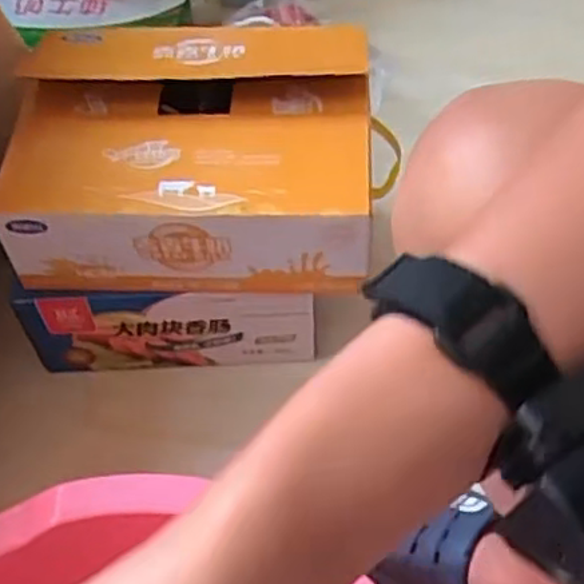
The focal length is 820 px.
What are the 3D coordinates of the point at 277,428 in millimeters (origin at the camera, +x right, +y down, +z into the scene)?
(-4, 38, 225)

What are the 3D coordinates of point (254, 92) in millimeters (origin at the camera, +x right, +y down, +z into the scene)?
(-36, -191, 810)

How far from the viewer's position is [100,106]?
821 mm

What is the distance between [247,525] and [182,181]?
22.83 inches

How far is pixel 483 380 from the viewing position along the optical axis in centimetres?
23.3

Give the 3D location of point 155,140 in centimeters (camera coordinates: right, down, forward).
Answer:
(-13.0, -14.3, 79.5)

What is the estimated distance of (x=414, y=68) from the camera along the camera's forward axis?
1.242 meters

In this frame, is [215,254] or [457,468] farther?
[215,254]

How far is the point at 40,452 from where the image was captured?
0.876 metres

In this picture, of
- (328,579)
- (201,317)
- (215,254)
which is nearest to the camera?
(328,579)

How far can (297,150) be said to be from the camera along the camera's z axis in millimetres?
777

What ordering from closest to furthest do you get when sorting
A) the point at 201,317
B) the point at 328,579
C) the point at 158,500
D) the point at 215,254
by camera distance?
the point at 328,579
the point at 158,500
the point at 215,254
the point at 201,317

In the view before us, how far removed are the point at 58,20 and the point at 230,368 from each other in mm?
591

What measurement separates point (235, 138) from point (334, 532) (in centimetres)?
61.7

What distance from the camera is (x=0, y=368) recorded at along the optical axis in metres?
0.927

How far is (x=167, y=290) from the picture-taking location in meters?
0.820

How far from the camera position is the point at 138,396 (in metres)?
0.913

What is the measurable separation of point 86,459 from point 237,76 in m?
0.423

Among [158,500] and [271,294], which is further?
[271,294]

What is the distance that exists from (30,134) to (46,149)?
27mm

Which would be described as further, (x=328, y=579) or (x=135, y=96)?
(x=135, y=96)

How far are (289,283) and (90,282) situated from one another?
0.196m

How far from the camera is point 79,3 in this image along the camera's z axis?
1.190 m
